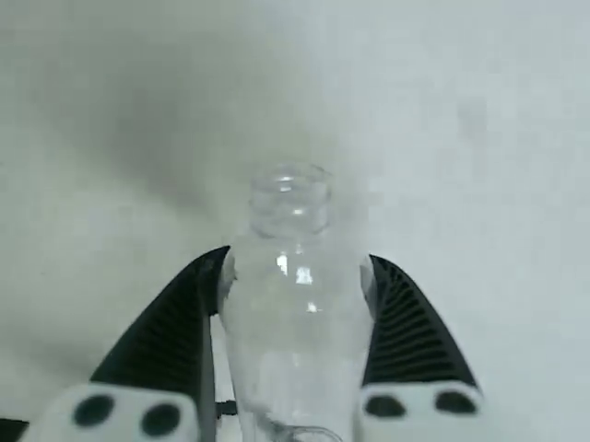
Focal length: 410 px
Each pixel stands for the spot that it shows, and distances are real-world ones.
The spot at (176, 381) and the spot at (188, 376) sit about 0.3 centimetres from each other.
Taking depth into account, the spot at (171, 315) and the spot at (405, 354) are 5.6 centimetres apart.
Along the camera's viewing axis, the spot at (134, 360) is 8.9 centimetres out.
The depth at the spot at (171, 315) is 10.3 centimetres.
